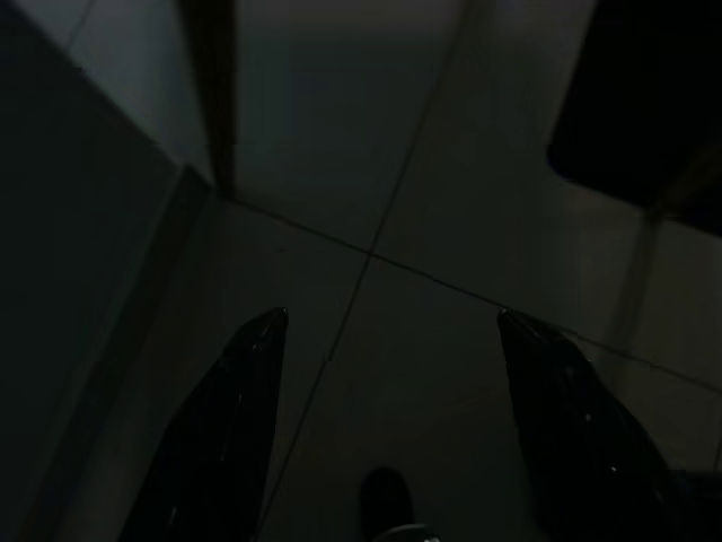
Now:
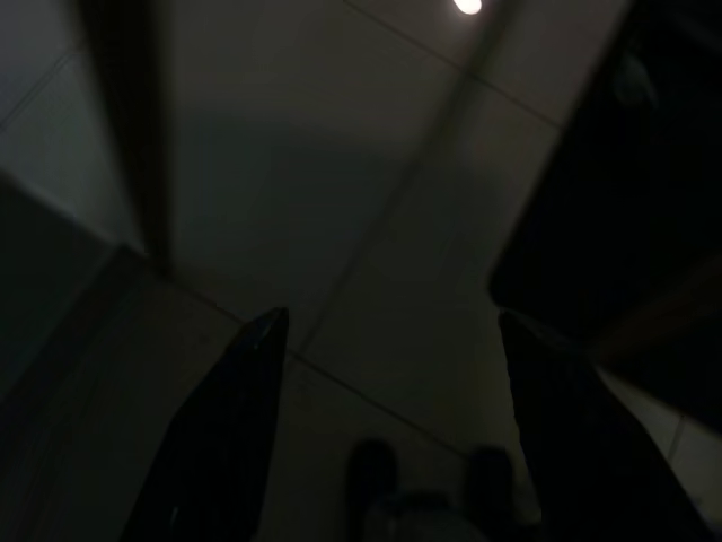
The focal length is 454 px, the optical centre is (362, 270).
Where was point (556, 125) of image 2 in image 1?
out of view
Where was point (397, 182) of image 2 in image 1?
[434, 65]
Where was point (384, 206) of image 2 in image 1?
[425, 91]
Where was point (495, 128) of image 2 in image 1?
out of view
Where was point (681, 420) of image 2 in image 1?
out of view
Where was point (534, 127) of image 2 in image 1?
out of view
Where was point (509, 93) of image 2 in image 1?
out of view
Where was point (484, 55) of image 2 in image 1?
out of view
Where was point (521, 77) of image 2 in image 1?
out of view
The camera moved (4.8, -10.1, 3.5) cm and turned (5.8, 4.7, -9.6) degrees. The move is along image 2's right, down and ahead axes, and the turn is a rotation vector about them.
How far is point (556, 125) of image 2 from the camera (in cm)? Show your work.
Match in image 1: out of view, so can't triangulate
Depth by eye ≈ 84.9 cm
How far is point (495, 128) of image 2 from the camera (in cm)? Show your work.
Match in image 1: out of view, so can't triangulate
Depth by eye ≈ 83.6 cm
